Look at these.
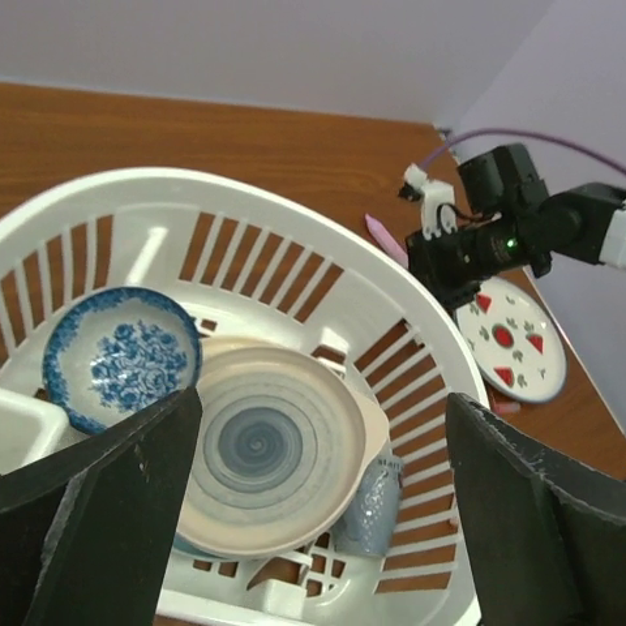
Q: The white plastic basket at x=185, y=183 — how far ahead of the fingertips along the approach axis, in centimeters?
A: 28.1 cm
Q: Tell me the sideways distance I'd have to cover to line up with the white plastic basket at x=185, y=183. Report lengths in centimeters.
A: 12.4 cm left
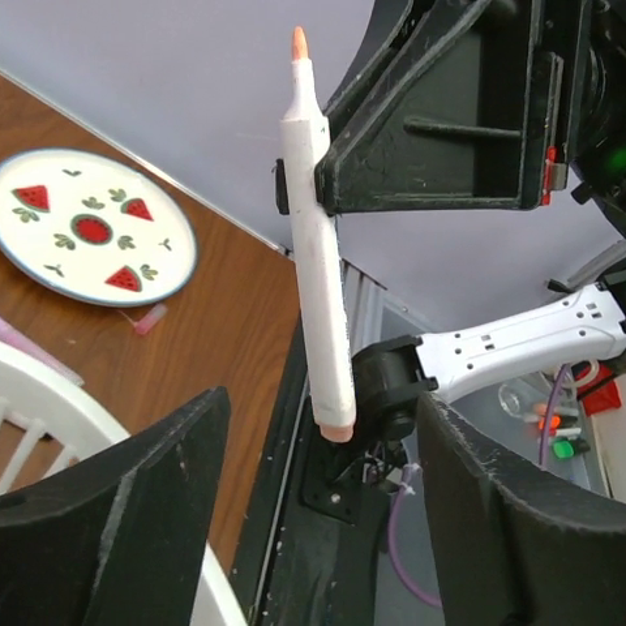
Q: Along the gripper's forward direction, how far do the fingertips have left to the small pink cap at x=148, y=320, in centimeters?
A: 26.0 cm
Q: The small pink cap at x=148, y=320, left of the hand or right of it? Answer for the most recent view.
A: Left
